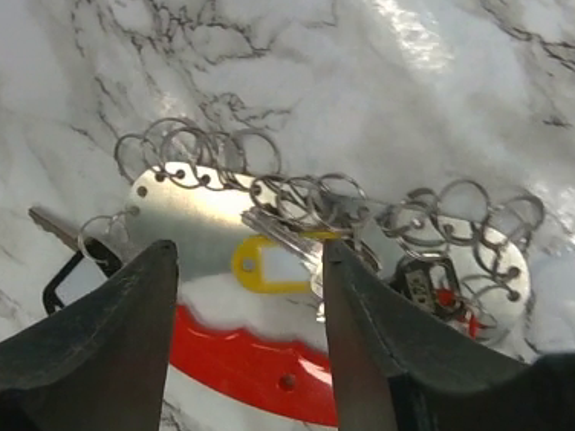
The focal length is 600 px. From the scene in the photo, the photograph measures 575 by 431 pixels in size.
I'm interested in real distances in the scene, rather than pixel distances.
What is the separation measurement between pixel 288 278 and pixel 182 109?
0.252 ft

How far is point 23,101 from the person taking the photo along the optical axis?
24.6 centimetres

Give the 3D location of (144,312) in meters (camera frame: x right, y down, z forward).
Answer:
(-0.027, 0.018, 0.114)

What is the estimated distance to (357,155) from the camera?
8.65 inches

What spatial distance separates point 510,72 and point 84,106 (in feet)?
0.53

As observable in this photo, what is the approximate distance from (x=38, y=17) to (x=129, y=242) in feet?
0.33

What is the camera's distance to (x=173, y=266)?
0.515 ft

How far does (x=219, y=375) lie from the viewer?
0.779 ft

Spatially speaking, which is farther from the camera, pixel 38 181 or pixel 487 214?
pixel 38 181

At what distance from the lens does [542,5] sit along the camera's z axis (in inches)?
7.80

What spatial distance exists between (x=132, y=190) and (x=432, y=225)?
11.7 cm

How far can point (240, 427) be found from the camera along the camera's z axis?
0.808 feet

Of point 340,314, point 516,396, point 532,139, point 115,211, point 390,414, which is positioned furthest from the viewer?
point 115,211

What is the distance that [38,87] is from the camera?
0.24m

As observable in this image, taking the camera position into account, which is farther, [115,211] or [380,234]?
[115,211]

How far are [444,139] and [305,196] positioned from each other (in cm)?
5.4

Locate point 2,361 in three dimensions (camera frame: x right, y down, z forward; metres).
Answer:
(-0.037, 0.019, 0.079)

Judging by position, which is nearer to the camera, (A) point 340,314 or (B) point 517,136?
(A) point 340,314

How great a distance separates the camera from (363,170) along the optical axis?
220 mm

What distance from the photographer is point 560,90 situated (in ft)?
0.66

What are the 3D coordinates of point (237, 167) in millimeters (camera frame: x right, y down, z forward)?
(-19, -19, 230)

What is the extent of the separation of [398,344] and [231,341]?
6.25 inches

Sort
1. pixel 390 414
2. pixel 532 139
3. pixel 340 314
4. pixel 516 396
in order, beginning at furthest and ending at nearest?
pixel 532 139 → pixel 340 314 → pixel 390 414 → pixel 516 396
